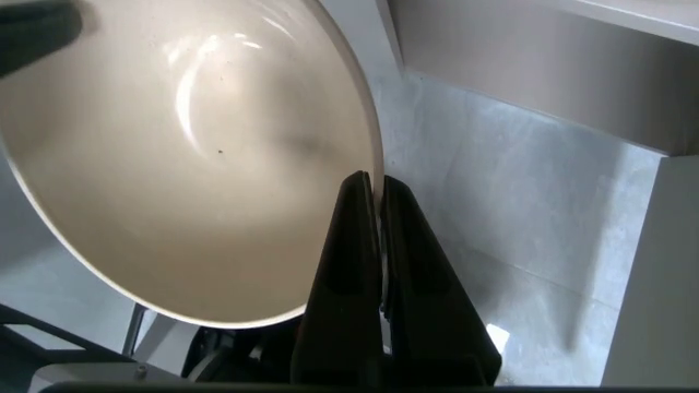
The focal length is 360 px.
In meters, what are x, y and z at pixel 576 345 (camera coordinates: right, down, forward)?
(0.404, 0.265, 0.624)

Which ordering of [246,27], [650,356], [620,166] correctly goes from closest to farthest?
[246,27] < [650,356] < [620,166]

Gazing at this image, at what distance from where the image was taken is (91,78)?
16.0 cm

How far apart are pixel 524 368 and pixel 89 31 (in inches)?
30.32

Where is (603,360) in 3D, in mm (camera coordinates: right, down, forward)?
(443, 286, 611)

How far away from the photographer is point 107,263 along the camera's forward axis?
0.16m

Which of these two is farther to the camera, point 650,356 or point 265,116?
point 650,356

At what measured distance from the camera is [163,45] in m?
0.17

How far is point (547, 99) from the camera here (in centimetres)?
51.4

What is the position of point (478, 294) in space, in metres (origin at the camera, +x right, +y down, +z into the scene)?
(0.243, 0.182, 0.658)

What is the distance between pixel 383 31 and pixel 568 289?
0.55 metres

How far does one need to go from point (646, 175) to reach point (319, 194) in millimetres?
661

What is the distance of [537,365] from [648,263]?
0.929ft

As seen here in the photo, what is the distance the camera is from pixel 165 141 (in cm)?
18.7

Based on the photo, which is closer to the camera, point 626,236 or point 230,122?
point 230,122

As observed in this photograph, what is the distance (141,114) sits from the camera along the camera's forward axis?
17.8cm

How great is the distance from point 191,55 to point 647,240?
0.60 metres

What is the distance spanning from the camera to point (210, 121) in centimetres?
18.8

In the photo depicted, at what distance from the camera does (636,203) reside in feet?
1.95

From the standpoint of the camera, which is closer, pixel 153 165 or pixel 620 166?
pixel 153 165

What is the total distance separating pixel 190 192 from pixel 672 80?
60.8 cm

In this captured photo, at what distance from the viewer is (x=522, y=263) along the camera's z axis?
63.7 centimetres

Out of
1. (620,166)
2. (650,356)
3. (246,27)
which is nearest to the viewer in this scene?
(246,27)
